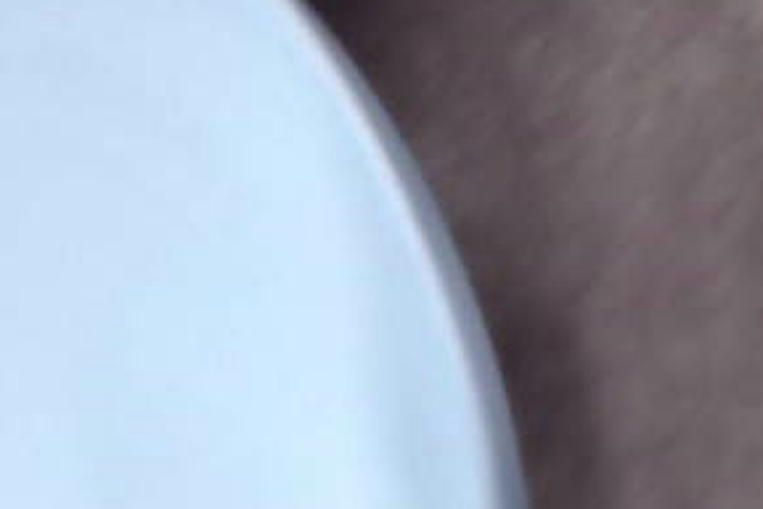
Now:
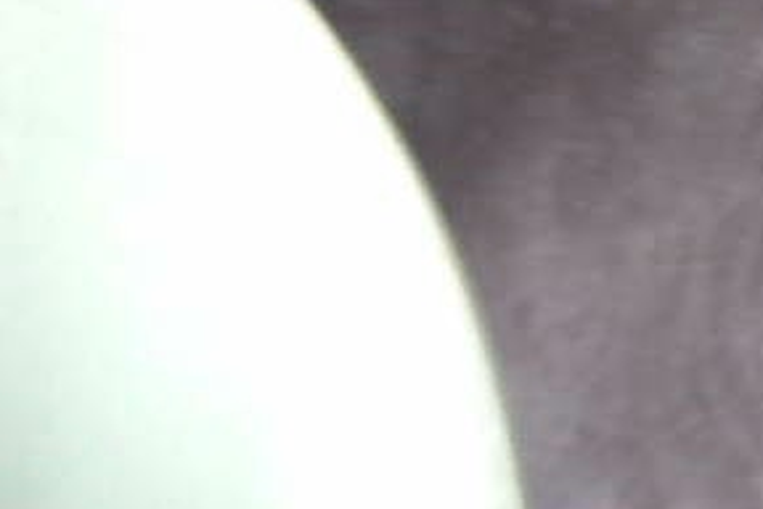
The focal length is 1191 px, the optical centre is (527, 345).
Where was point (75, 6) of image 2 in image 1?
out of view
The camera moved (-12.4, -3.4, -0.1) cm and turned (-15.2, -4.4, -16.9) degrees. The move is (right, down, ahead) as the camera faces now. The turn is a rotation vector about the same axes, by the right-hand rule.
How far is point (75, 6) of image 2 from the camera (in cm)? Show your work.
Same point in image 1: out of view, so can't triangulate
Depth by eye ≈ 16.6 cm
